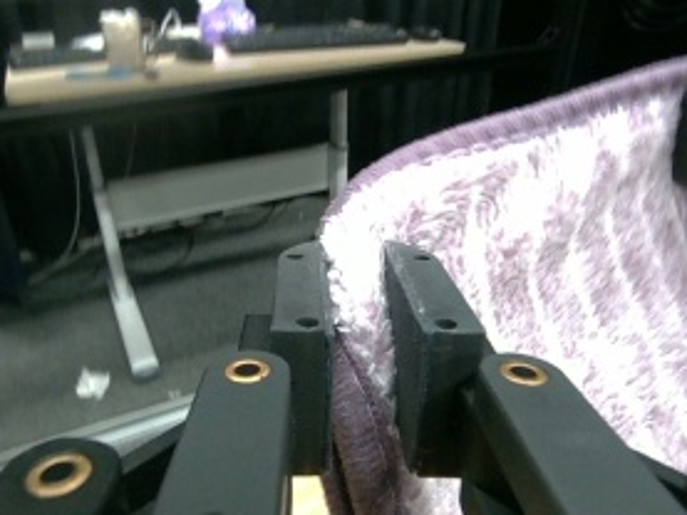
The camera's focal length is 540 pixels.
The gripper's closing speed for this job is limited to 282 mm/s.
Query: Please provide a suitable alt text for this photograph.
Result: A black robotic gripper holds the edge of a fluffy purple and white cloth, with a desk in the background.
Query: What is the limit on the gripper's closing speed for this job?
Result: The gripper's closing speed is limited to 282 mm/s.
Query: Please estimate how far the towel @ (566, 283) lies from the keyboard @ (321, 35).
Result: 1.35 metres
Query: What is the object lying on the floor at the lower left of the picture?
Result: It is a small, crumpled white scrap that resembles paper or tissue.
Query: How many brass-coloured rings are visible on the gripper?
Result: Three brass-coloured rings
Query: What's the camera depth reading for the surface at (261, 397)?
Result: 0.06 metres
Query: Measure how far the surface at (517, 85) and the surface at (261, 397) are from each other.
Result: 1.42 metres
